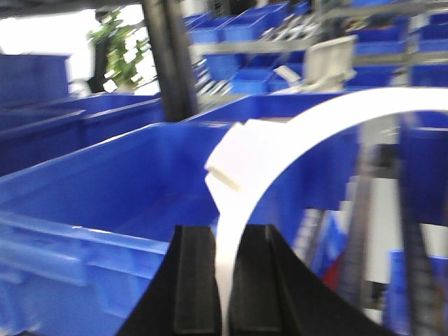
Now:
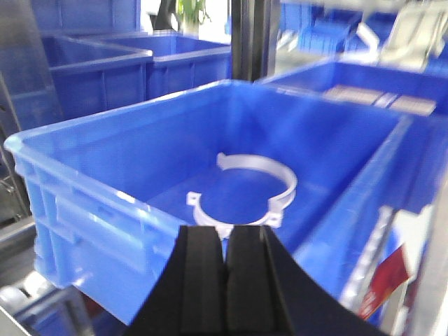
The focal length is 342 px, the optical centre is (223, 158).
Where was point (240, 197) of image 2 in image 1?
[182, 225]
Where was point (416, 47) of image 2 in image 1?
[330, 77]
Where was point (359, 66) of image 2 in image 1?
[274, 97]
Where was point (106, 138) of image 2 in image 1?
[41, 188]
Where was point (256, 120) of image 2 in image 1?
[187, 154]
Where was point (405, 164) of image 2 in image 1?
[317, 168]
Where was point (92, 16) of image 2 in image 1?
[20, 88]
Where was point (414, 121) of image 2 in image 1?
hidden
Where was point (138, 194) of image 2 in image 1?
hidden
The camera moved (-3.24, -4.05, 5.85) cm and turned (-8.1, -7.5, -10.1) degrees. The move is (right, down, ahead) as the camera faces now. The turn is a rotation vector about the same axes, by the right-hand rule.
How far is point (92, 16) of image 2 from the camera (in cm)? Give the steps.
In image 1: (20, 88)
Lens distortion: small
Without the rotation = (20, 88) rotated by (8.1, 7.5, 10.1) degrees = (88, 12)
Parallax in x = 88 - 92 = -4 px, too small to triangulate
Estimated depth ≈ 107.0 cm
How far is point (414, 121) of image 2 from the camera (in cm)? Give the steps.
In image 1: hidden, so can't triangulate
Estimated depth ≈ 52.3 cm
